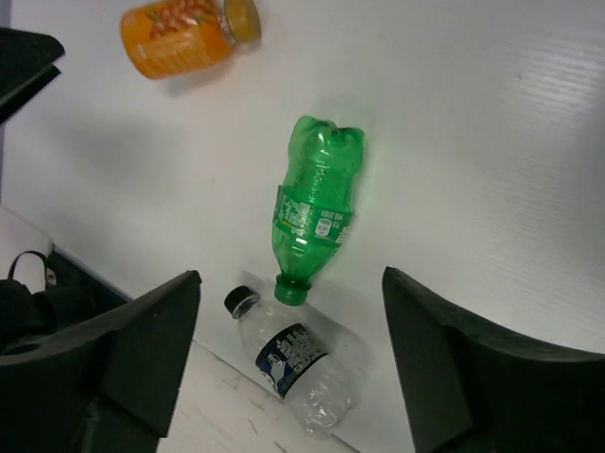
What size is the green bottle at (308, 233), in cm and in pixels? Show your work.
Real size ≈ 15.7 cm
Edges: (294, 305), (331, 121)
Apparent size = √((331 − 294)² + (305 − 121)²) = 188 px
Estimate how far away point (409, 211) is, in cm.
30.5
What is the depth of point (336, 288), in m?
0.345
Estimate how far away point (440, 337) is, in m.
0.087
